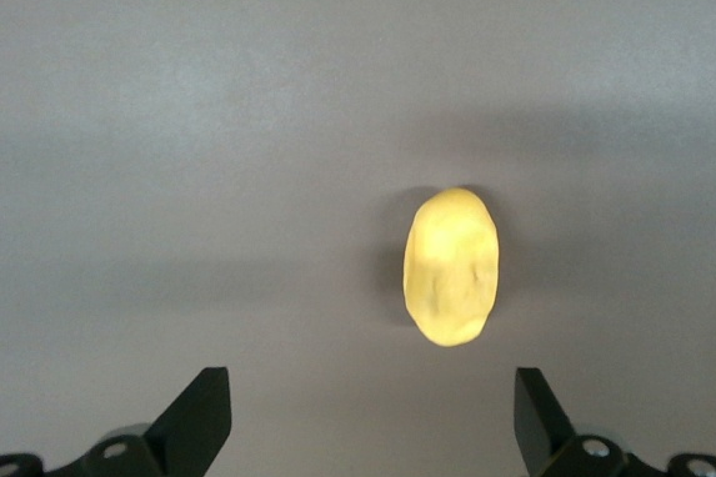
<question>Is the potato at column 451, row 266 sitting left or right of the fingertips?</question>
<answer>Right</answer>
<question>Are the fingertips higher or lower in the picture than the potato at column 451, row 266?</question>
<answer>Lower</answer>
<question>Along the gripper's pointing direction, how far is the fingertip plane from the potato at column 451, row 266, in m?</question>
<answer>0.099 m</answer>
